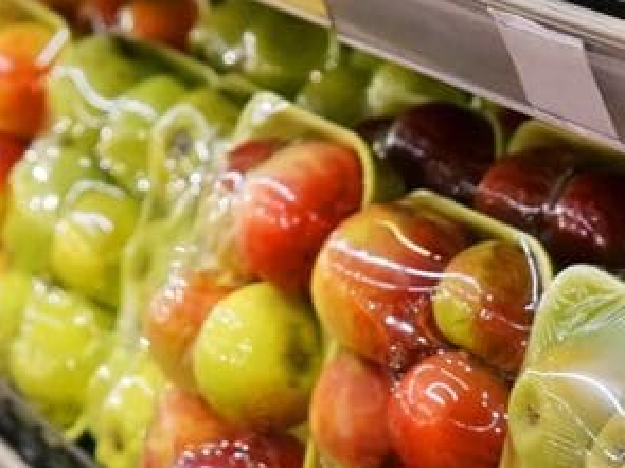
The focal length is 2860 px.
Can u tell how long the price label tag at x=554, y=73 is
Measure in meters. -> Roughly 0.056 meters.
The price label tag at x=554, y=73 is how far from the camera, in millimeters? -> Roughly 931 millimeters.
